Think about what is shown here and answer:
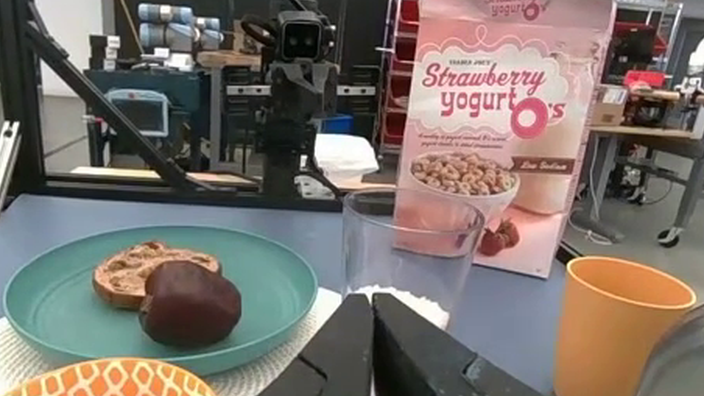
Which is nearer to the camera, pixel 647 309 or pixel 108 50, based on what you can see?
pixel 647 309

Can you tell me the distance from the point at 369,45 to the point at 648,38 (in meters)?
2.458

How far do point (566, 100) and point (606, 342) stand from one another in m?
0.298

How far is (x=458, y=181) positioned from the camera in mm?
606

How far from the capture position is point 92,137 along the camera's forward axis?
271.2 centimetres

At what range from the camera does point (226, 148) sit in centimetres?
295.9

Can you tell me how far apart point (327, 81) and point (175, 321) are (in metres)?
0.316

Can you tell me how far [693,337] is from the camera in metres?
0.156

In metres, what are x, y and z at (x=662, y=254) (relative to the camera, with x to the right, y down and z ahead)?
(1.992, 0.370, 3.321)

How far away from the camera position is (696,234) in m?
3.744

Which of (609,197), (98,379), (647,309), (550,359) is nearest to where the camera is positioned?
(98,379)

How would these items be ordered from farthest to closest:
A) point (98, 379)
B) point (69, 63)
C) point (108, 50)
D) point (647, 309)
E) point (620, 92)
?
point (620, 92) → point (108, 50) → point (69, 63) → point (647, 309) → point (98, 379)

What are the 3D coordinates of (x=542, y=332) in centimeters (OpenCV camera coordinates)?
(18.1, 12.9, 48.2)

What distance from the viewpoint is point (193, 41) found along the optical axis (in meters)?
2.920

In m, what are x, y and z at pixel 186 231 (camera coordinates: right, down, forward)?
(-0.178, 0.036, 0.526)

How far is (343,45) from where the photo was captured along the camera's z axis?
188.84 inches

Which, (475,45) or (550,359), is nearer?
(550,359)

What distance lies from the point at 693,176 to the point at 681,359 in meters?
4.027

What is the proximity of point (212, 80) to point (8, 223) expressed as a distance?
2323 millimetres

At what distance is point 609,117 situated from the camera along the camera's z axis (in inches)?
133.52

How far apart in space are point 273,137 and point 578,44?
0.405 m

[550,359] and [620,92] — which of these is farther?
[620,92]

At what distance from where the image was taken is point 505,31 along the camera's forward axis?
548 millimetres
